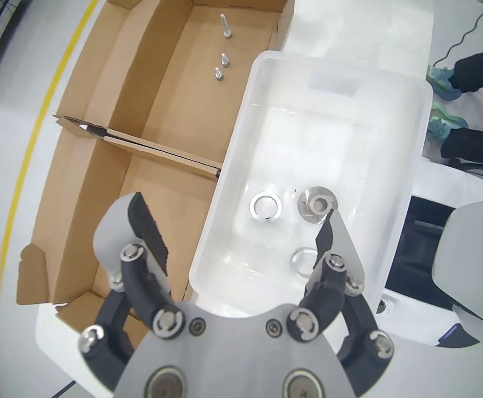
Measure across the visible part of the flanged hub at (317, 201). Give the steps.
True span ≈ 5.6 cm
Opposite edges: (301, 216), (330, 191)
Span in pixels = sqrt((330 - 301)^2 + (216 - 191)^2) = 38 px
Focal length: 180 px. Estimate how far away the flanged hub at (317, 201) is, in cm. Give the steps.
Depth = focal length * true span / span in pixels = 180 * 5.6 / 38 = 26.5 cm
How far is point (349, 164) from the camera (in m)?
0.272
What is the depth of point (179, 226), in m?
0.317
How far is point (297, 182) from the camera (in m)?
0.285
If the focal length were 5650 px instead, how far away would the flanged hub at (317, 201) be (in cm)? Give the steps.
Depth = focal length * true span / span in pixels = 5650 * 5.6 / 38 = 832.6 cm
